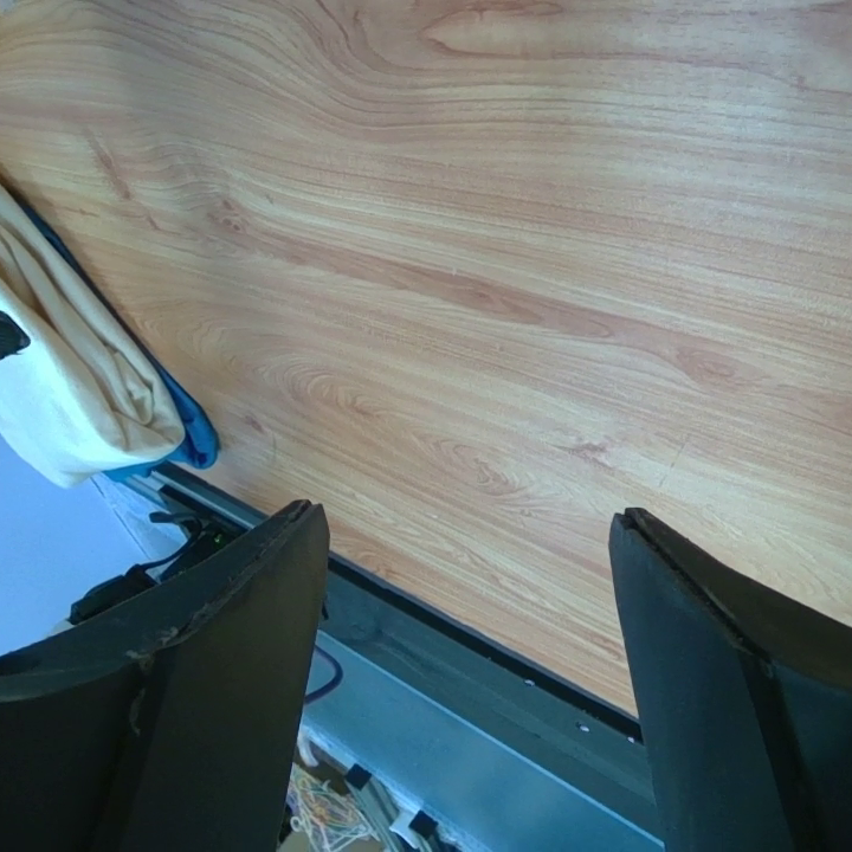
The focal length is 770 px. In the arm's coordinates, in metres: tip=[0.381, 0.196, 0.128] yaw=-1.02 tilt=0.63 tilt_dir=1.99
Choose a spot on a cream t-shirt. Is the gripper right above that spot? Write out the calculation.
Cream t-shirt: at (60, 365)
Going straight down, the gripper lands at: (705, 247)
Error right in the picture ≈ -0.365 m
Error up in the picture ≈ -0.193 m
Picture right, in the arm's axes = (cos(yaw), sin(yaw)) = (cos(-1.02), sin(-1.02)) = (0.523, -0.852)
Picture up, in the arm's axes = (-sin(yaw), cos(yaw)) = (0.852, 0.523)
Move = error right × picture right + error up × picture up = -0.365 × (0.523, -0.852) + (-0.193) × (0.852, 0.523) = (-0.355, 0.210) m
New position = tip + move = (0.381, 0.196) + (-0.355, 0.210) = (0.026, 0.406) m
Distance to move = √((-0.355)² + 0.210²) = 0.412 m
Lined up (within 0.02 m)? 0.412 ≥ 0.02, so no
